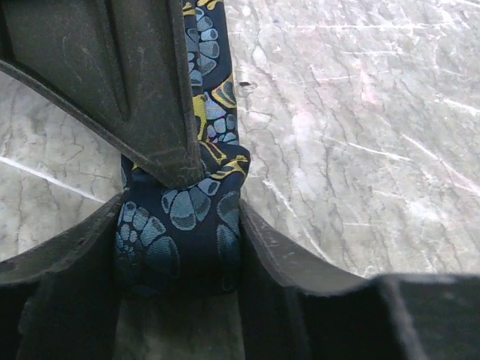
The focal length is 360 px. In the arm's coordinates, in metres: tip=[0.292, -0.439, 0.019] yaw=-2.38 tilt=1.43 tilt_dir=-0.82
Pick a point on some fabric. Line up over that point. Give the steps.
Fabric: pixel (176, 235)
Spot straight below the gripper: (182, 205)
Offset right in the picture: about -0.001 m
Offset up in the picture: about -0.023 m
Picture right, in the arm's axes = (cos(yaw), sin(yaw)) = (cos(-2.38), sin(-2.38)) = (-0.724, -0.690)
Picture up, in the arm's axes = (-sin(yaw), cos(yaw)) = (0.690, -0.724)
Move = offset right * picture right + offset up * picture up = -0.001 * (-0.724, -0.690) + (-0.023) * (0.690, -0.724) = (-0.015, 0.017) m
Goal = tip + move = (0.292, -0.439) + (-0.015, 0.017) = (0.277, -0.422) m
Length of the move = sqrt((-0.015)^2 + 0.017^2) = 0.023 m
Lined up before the move (within 0.02 m)? 0.023 >= 0.02, so no
